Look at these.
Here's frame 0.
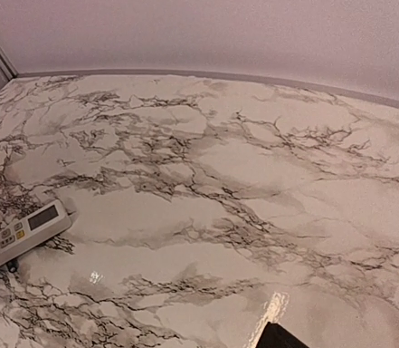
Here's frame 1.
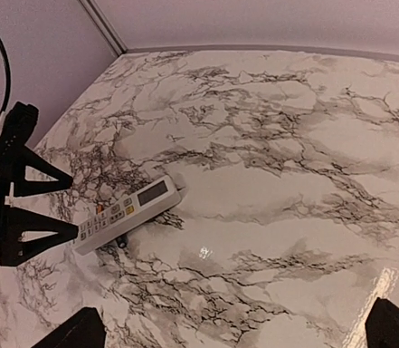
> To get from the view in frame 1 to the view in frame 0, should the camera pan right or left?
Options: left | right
right
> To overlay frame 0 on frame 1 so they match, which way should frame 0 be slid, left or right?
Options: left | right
right
